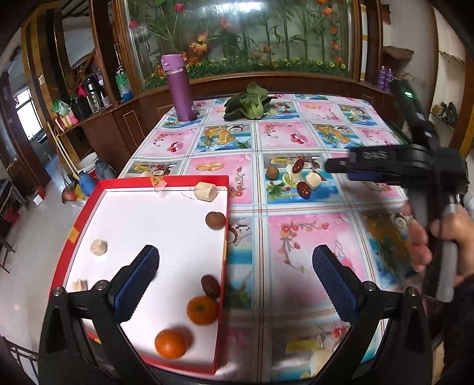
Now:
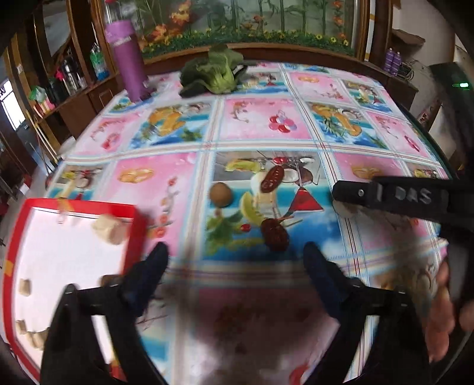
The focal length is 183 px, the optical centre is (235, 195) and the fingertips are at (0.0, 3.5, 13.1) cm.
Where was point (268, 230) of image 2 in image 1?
[300, 187]
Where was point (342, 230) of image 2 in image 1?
[338, 190]
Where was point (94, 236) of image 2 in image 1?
[186, 199]
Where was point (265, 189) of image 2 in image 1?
[295, 170]
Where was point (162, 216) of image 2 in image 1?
[238, 186]
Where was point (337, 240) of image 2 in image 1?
[336, 194]
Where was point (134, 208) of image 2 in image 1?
[226, 177]
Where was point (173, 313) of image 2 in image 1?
[255, 230]
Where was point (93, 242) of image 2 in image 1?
[186, 203]
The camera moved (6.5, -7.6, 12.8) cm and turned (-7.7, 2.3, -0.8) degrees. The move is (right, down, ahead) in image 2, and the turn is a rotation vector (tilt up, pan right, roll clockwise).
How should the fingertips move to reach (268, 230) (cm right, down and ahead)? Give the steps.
Same point in image 1: (300, 187)
Lens distortion: small
Without the rotation = (300, 187) rotated by (7.7, -2.3, 0.8) degrees = (293, 163)
Disparity in y = 163 - 230 = -67 px
Pixels from centre = 163 - 195 = -32 px
Depth = (focal length * move down - pixels from centre * move ahead) / disparity = (183 * (-7.6) - (-32) * 12.8) / (-67) = (-1390.8 - (-409.6)) / (-67) = -981.2 / (-67) = 14.6 cm
Right of the camera ~ 2.8 cm
Down from the camera ~ 2.8 cm
From the fingertips = (right, down, depth) - fingertips = (2.8, 2.8, 14.6) - (0.0, 3.5, 13.1) = (2.8, -0.7, 1.5) cm
Is that point where the fingertips would close? no
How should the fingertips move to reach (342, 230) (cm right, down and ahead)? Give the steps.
Same point in image 1: (338, 190)
Lens distortion: too large to triangulate
Depth ~ 14.6 cm
Right of the camera ~ 9.9 cm
Down from the camera ~ 3.3 cm
From the fingertips = (right, down, depth) - fingertips = (9.9, 3.3, 14.6) - (0.0, 3.5, 13.1) = (9.9, -0.2, 1.5) cm
Is that point where the fingertips would close? no
